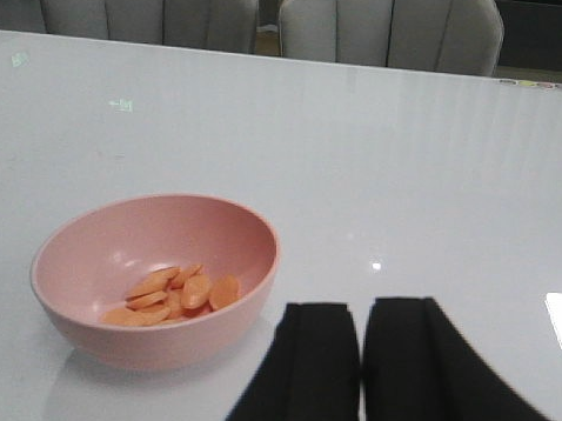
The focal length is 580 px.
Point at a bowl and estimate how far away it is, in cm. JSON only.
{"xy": [108, 248], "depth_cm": 37.6}
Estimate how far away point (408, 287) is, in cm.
42.0
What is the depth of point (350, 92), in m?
0.795
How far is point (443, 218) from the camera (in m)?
0.514
